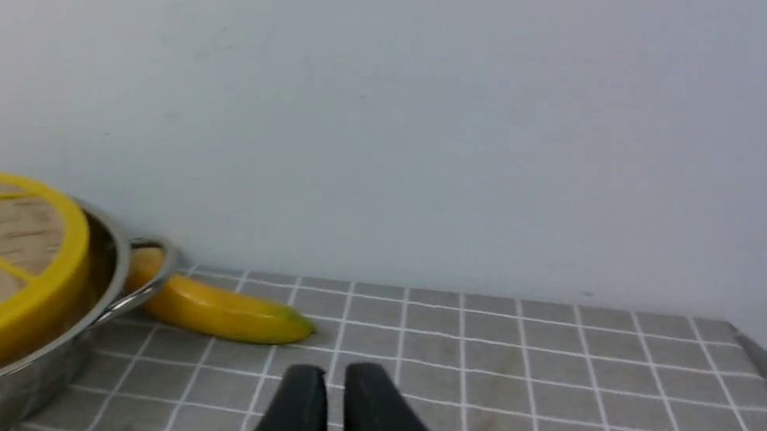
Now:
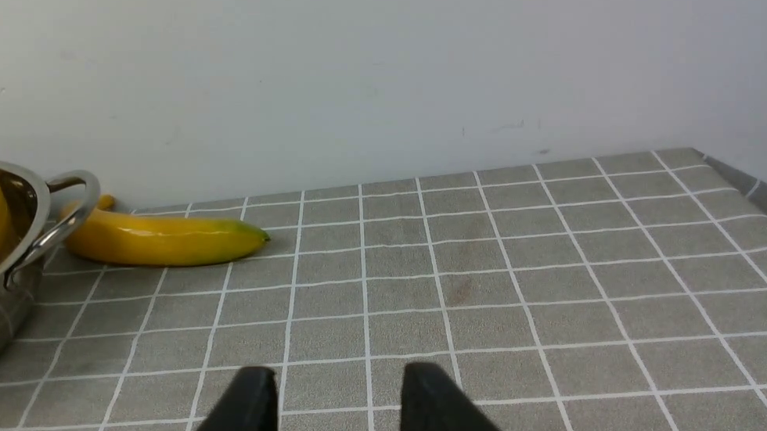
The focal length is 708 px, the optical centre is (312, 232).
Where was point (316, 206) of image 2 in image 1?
[362, 302]
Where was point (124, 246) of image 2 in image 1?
[180, 310]
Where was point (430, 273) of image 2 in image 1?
[458, 402]
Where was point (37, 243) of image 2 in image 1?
[113, 306]
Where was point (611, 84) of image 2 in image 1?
[661, 250]
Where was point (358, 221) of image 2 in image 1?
[399, 329]
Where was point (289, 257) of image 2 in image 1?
[329, 353]
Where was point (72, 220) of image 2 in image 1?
[149, 289]
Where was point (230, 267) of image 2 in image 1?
[272, 350]
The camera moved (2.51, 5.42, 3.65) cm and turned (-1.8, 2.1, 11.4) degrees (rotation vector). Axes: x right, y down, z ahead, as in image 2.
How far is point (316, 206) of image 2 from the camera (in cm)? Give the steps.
Match in image 1: (362, 302)
Lens distortion: small
Corrected for the turn = (362, 302) rotated by (1.8, -2.1, -11.4) degrees = (347, 271)
Shift in y = 271 - 206 = 65 px
Pixels from centre = 271 - 232 = 39 px
Depth = (focal length · move down - pixels from centre · move ahead) / shift = (708 · 5.42 - 39 · 3.65) / 65 = (3837.36 - 142.35) / 65 = 3695.01 / 65 = 56.8 cm
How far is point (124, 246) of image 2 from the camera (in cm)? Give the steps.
Match in image 1: (180, 310)
Lens distortion: small
Corrected for the turn = (180, 310) rotated by (1.8, -2.1, -11.4) degrees = (170, 315)
Shift in y = 315 - 246 = 69 px
Pixels from centre = 315 - 232 = 83 px
Depth = (focal length · move down - pixels from centre · move ahead) / shift = (708 · 5.42 - 83 · 3.65) / 69 = (3837.36 - 302.95) / 69 = 3534.41 / 69 = 51.2 cm
